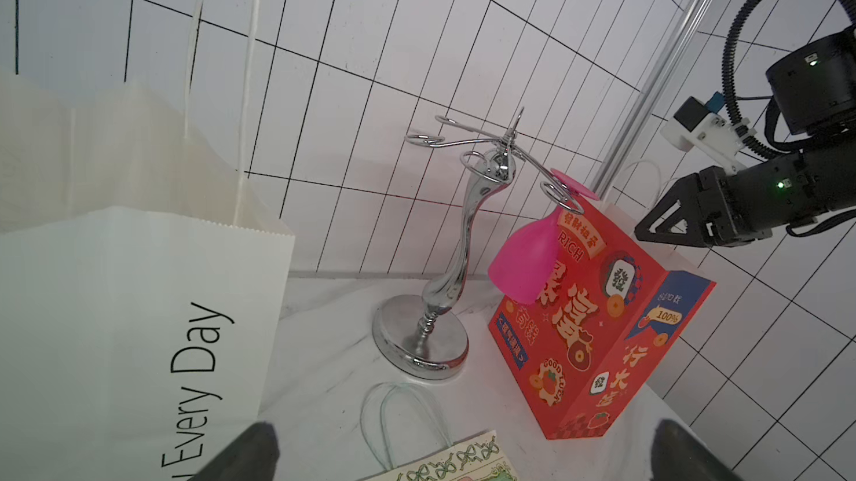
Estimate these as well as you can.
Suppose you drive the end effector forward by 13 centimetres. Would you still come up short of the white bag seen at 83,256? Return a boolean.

False

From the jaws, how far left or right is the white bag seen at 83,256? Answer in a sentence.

Laterally, the white bag seen at 83,256 lies away from the gripper tips by 12.6 centimetres left.

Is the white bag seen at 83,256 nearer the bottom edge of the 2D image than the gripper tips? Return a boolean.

False.

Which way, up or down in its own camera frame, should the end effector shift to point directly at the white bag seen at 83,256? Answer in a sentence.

Aiming the end effector at the white bag seen at 83,256 requires, in the camera image, a move up.

